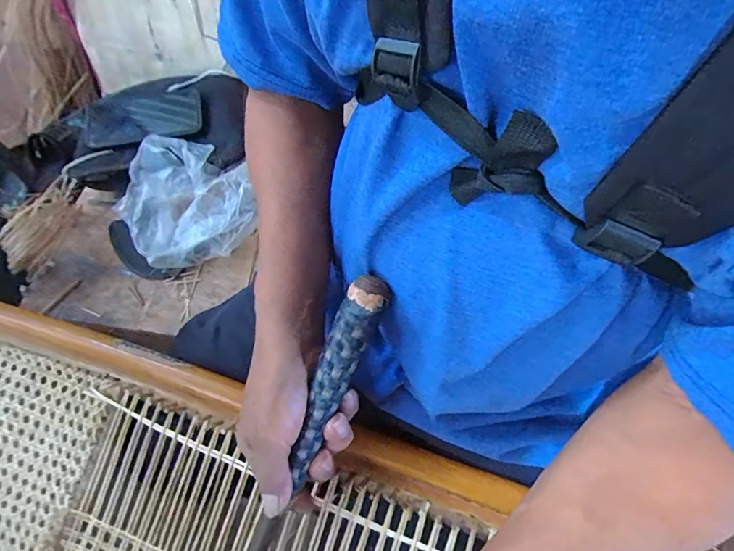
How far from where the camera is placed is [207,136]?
605 mm

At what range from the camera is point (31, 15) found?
78.8cm

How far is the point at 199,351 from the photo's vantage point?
427 mm

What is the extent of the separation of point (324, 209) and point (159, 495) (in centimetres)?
30.5

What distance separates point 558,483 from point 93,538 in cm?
40.4

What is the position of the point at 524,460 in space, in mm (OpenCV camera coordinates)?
(121, 142, 324)

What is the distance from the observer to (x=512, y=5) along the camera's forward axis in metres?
0.149

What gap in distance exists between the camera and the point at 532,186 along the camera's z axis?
21.0 centimetres

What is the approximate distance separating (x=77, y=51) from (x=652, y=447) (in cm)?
115.9

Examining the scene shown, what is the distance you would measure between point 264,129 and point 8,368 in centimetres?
37.1

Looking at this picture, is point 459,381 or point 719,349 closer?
point 719,349

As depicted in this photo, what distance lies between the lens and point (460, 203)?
24.7 cm

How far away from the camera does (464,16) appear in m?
0.165

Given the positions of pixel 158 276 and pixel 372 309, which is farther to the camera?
pixel 158 276

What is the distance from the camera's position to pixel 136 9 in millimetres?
664

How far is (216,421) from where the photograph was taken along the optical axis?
1.251ft

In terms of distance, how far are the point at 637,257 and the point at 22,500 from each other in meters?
0.548

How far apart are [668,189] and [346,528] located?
1.097ft

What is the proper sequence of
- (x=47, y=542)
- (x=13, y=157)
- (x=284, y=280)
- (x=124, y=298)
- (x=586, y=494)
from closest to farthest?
(x=586, y=494)
(x=284, y=280)
(x=47, y=542)
(x=124, y=298)
(x=13, y=157)

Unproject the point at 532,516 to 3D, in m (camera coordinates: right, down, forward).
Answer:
(0.101, 0.148, 0.258)

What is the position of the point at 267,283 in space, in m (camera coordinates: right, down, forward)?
(-0.073, 0.006, 0.306)

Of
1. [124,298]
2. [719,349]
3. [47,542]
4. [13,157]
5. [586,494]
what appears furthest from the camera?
[13,157]
